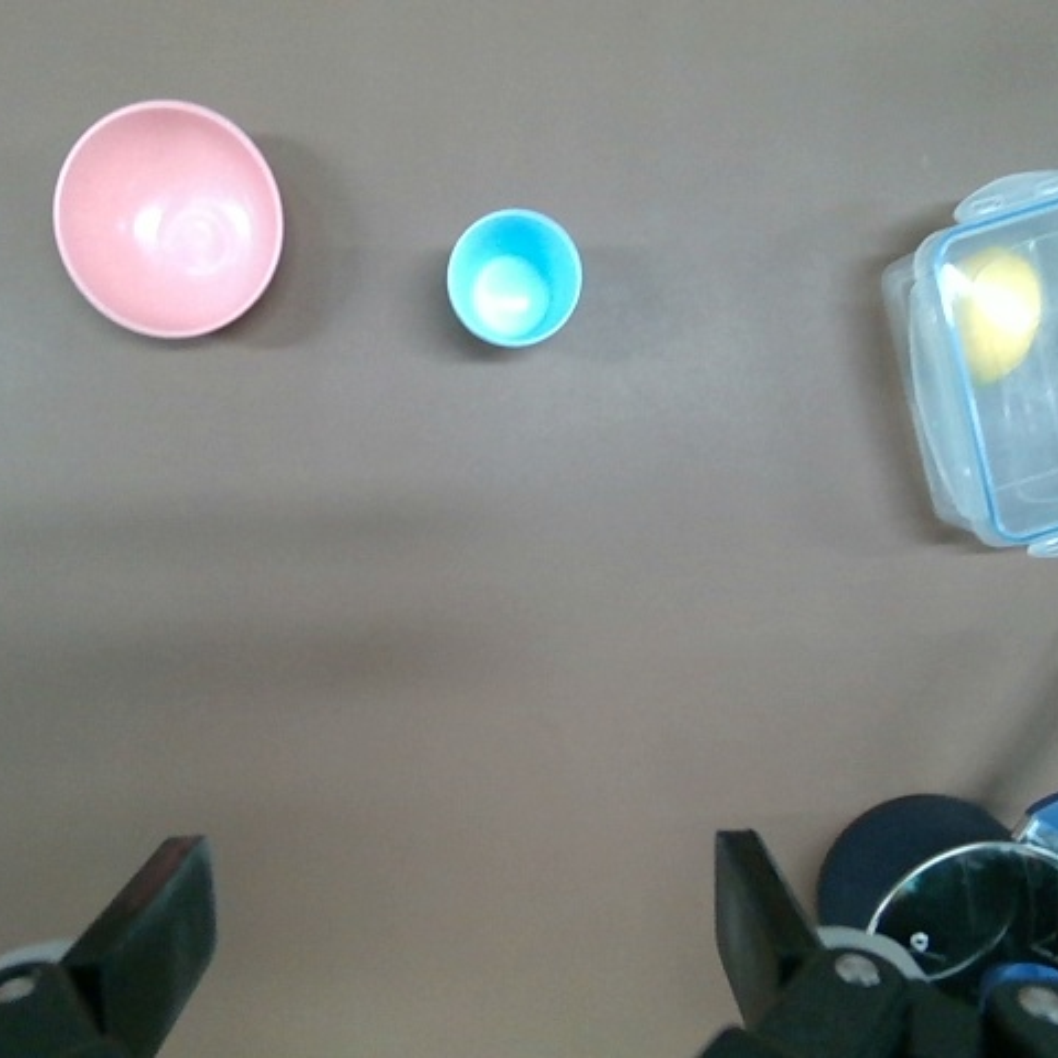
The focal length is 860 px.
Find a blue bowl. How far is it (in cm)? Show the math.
Pixel: (514, 265)
Opposite edges: (448, 278), (580, 278)
Span in the image = 580 - 448 = 132 px
Physical span ≈ 8.1 cm
Depth = focal length · physical span / span in the image = 860 · 8.1 / 132 = 52.8 cm
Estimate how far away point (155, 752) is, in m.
0.602
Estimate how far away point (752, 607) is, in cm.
60.6
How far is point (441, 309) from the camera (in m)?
0.571
